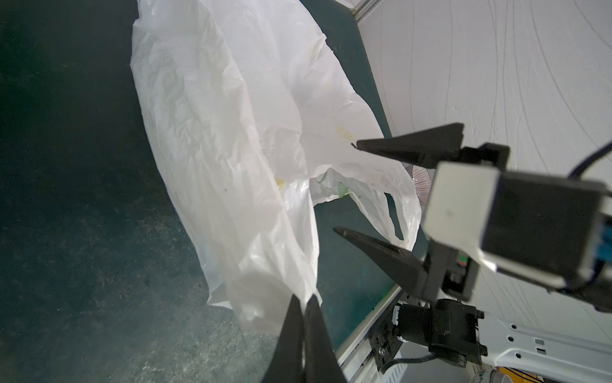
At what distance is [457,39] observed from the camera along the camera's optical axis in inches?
20.97

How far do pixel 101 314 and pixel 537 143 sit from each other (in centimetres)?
77.4

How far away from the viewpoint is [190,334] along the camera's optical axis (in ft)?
0.751

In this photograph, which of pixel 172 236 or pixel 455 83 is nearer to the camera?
pixel 172 236

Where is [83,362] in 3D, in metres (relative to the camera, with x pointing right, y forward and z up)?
(-0.184, 0.180, -0.140)

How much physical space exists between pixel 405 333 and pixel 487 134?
47.4 centimetres

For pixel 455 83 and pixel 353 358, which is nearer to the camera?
pixel 353 358

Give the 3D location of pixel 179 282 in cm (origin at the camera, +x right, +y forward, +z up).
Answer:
(-13.3, 23.3, -9.9)

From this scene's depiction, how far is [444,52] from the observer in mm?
555

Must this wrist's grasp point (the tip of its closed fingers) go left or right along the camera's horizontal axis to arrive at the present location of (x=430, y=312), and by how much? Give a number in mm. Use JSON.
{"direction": "right", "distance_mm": 236}

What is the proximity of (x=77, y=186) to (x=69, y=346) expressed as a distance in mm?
127

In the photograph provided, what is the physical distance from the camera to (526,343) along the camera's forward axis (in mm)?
291

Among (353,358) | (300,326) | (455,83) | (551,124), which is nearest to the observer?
(300,326)

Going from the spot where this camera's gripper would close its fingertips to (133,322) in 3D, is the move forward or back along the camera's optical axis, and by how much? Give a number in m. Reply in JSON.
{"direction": "forward", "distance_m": 0.108}

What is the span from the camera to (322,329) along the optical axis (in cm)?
7.2

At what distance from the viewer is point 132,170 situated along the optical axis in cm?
22.8

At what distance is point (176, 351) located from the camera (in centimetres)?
21.9

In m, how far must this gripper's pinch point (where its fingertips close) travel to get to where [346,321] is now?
0.333

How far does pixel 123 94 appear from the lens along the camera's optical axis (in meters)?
0.237

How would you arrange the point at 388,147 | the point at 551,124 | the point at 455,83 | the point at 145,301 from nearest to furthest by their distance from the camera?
the point at 388,147 → the point at 145,301 → the point at 551,124 → the point at 455,83

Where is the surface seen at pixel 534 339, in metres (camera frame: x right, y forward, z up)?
(0.318, 0.294, -0.198)

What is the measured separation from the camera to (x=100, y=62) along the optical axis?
23.0 centimetres

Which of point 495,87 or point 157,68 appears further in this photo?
point 495,87

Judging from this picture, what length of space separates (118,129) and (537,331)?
23.32 inches

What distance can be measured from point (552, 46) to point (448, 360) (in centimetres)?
60.0

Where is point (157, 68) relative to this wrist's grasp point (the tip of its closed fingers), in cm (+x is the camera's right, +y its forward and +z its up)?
(-8.5, 3.0, 11.4)

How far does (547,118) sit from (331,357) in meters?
0.667
